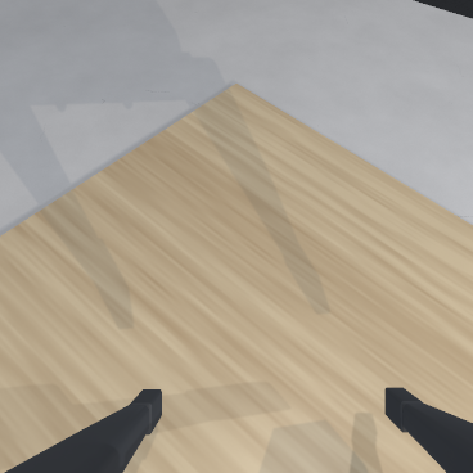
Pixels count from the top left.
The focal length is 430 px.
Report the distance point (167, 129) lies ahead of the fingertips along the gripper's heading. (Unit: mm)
Close to 114 millimetres.
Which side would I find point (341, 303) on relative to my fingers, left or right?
Going by the photo, right.
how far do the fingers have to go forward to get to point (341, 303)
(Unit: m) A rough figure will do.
Approximately 0.05 metres.
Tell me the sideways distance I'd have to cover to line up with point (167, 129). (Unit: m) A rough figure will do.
My estimate is 0.06 metres to the left.
